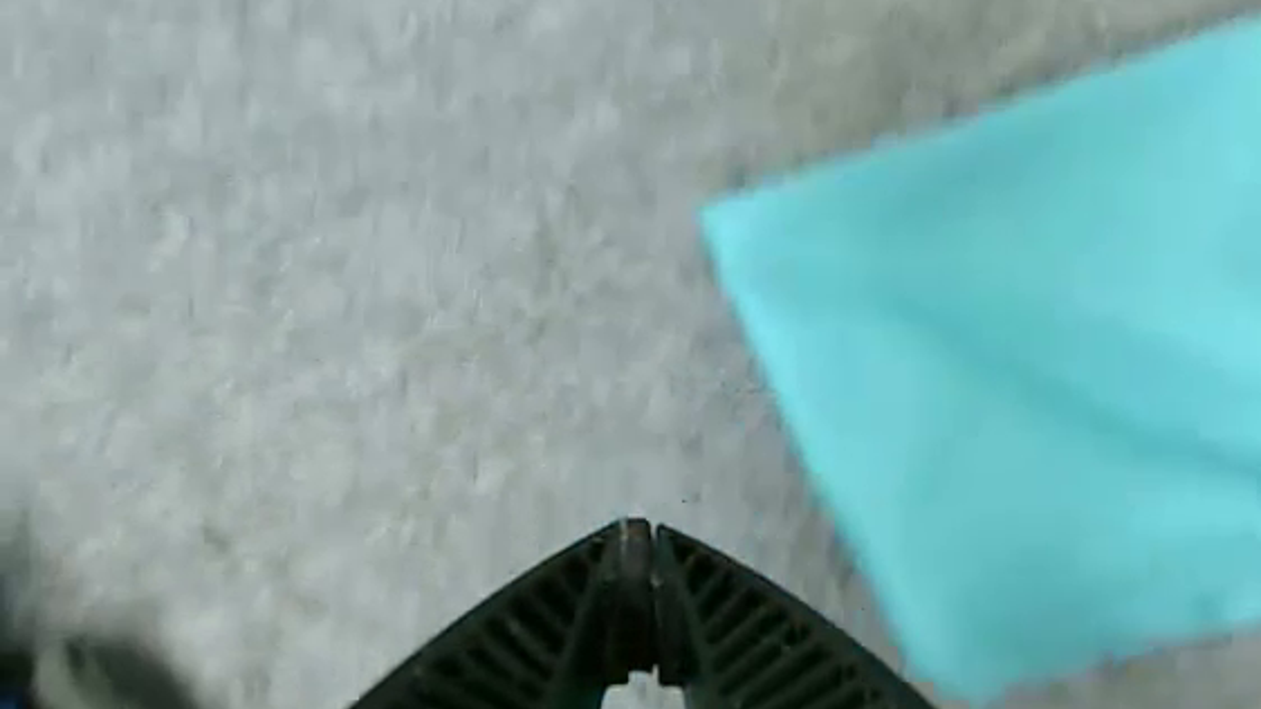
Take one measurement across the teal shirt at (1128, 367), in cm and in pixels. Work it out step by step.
Physical span ≈ 13.9 cm
Opposite edges: (1034, 94), (1220, 633)
Span in pixels = √((1220 − 1034)² + (633 − 94)²) = 570 px
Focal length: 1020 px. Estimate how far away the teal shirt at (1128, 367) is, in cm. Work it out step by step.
Distance = focal length × physical span ÷ span in pixels = 1020 × 13.9 ÷ 570 = 24.9 cm
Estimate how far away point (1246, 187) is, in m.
0.250
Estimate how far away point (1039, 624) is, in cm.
24.6
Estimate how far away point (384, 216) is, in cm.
27.3
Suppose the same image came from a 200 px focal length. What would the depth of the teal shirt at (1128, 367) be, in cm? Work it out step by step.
Distance = focal length × physical span ÷ span in pixels = 200 × 13.9 ÷ 570 = 4.9 cm
